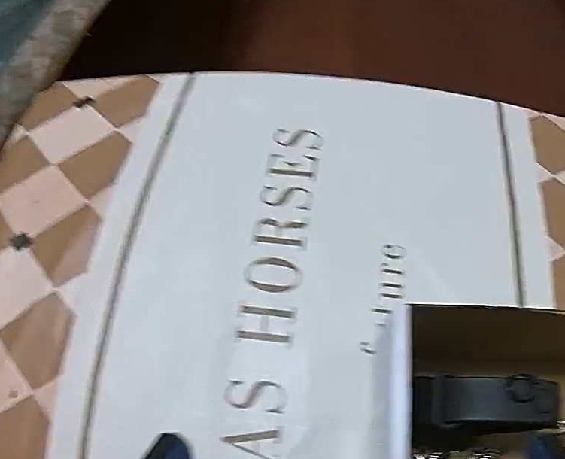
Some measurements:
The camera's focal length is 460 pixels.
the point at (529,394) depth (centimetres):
15
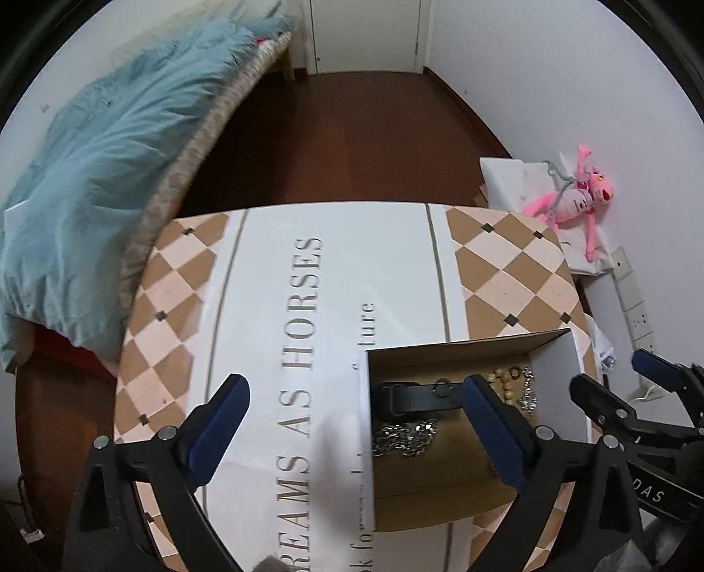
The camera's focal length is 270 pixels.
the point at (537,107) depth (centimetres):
66
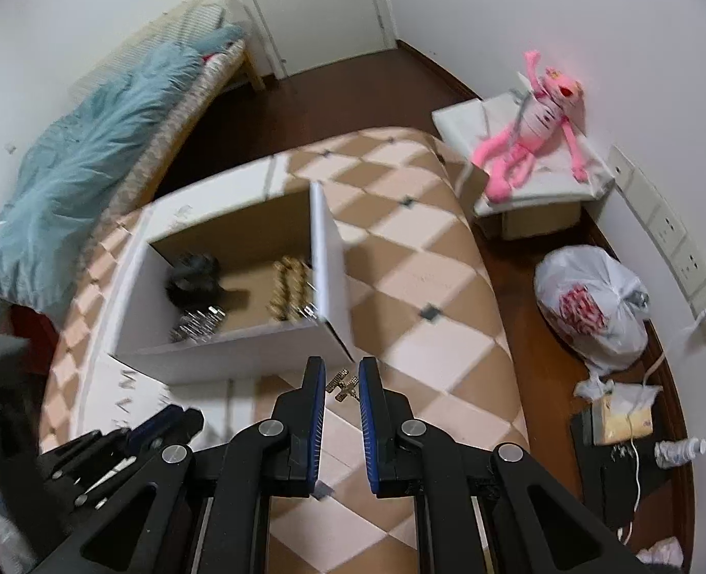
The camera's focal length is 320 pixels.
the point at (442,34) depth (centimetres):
110
